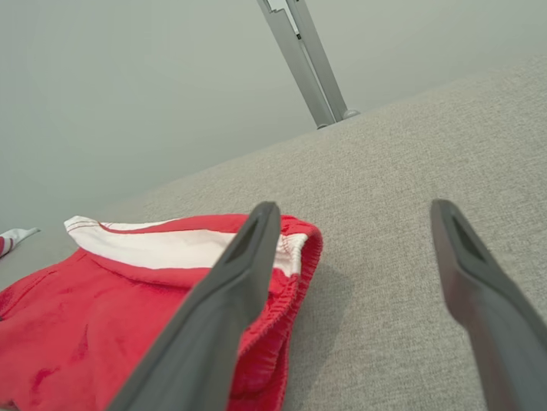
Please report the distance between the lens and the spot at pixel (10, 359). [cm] 29.5 centimeters
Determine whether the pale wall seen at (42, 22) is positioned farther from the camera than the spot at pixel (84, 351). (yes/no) Yes
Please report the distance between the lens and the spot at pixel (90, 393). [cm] 24.2 centimeters
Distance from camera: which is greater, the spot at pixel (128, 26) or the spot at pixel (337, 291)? The spot at pixel (128, 26)
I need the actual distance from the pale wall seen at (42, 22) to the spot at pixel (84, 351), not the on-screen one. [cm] 68.5 centimeters
